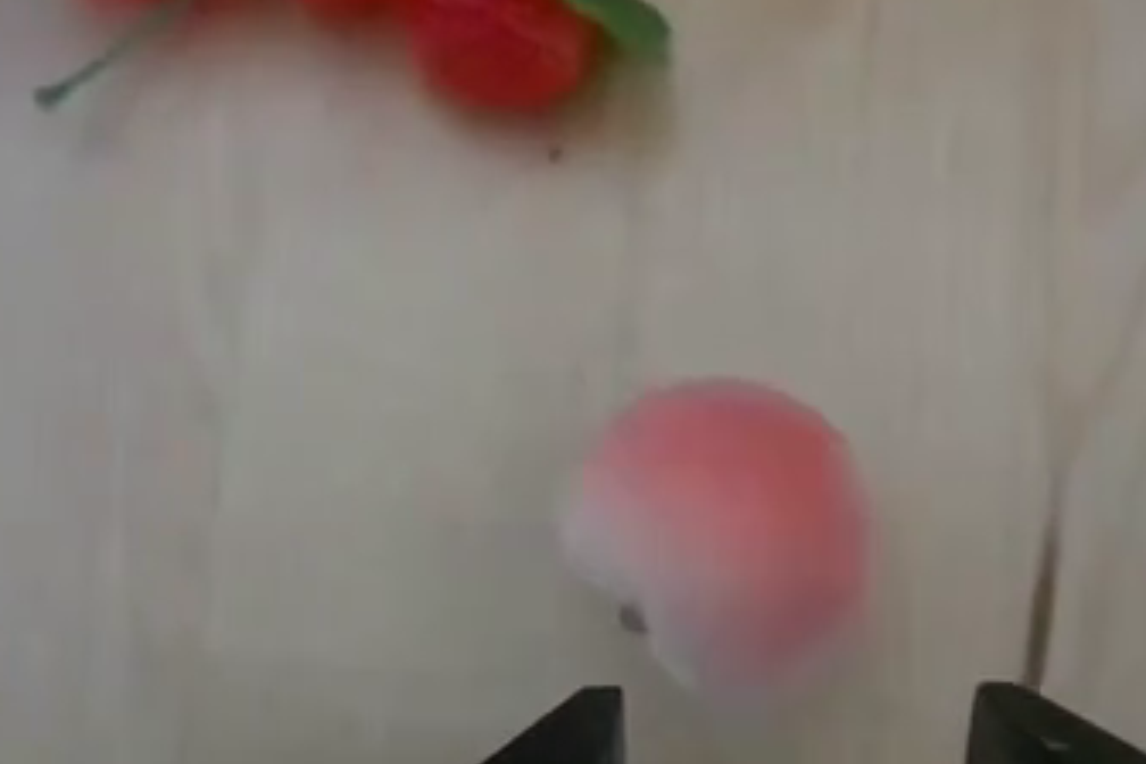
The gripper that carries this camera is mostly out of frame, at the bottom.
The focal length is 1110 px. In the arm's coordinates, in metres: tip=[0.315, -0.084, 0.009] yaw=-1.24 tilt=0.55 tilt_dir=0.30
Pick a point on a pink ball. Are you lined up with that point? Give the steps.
Pink ball: at (717, 530)
Where the gripper would land: (757, 743)
Gap right in the image ≈ -0.005 m
Gap up in the image ≈ 0.019 m
Image right, in the arm's axes = (cos(yaw), sin(yaw)) = (cos(-1.24), sin(-1.24)) = (0.325, -0.946)
Image up, in the arm's axes = (-sin(yaw), cos(yaw)) = (0.946, 0.325)
Move = gap right × image right + gap up × image up = -0.005 × (0.325, -0.946) + 0.019 × (0.946, 0.325) = (0.016, 0.011) m
Goal = tip + move = (0.315, -0.084) + (0.016, 0.011) = (0.331, -0.073) m
Distance to move = √(0.016² + 0.011²) = 0.019 m
Lined up (within 0.02 m)? 0.019 < 0.02, so yes
